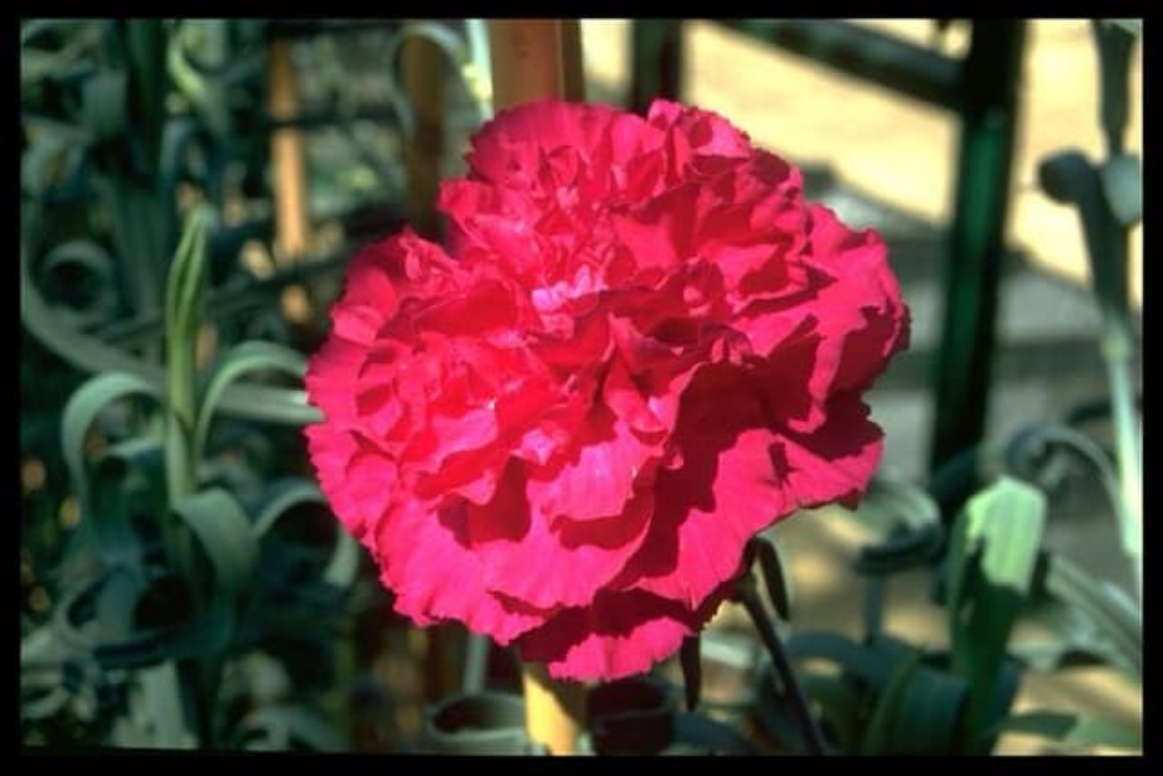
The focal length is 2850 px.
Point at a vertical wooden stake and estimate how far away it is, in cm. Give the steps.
Pixel: (516, 84)
Edge pixels: (533, 19), (555, 749)
Apparent span = √((555 − 533)² + (749 − 19)²) = 730 px
Physical span ≈ 9.6 cm
Distance from the camera = focal length × physical span ÷ apparent span = 2850 × 9.6 ÷ 730 = 37.5 cm
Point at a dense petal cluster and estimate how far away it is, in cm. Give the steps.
Pixel: (602, 378)
Edge pixels: (378, 564), (809, 204)
Apparent span = √((809 − 378)² + (564 − 204)²) = 562 px
Physical span ≈ 6.5 cm
Distance from the camera = focal length × physical span ÷ apparent span = 2850 × 6.5 ÷ 562 = 33.0 cm
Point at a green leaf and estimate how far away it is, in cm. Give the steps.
Pixel: (129, 364)
Edge pixels: (20, 291), (315, 422)
Apparent span = √((315 − 20)² + (422 − 291)²) = 323 px
Physical span ≈ 5.2 cm
Distance from the camera = focal length × physical span ÷ apparent span = 2850 × 5.2 ÷ 323 = 45.9 cm
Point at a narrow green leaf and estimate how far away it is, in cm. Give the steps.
Pixel: (184, 357)
Edge pixels: (173, 502), (198, 208)
Apparent span = √((198 − 173)² + (502 − 208)²) = 295 px
Physical span ≈ 4.3 cm
Distance from the camera = focal length × physical span ÷ apparent span = 2850 × 4.3 ÷ 295 = 41.5 cm
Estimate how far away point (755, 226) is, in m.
0.33
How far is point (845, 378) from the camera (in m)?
0.33
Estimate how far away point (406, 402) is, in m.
0.33
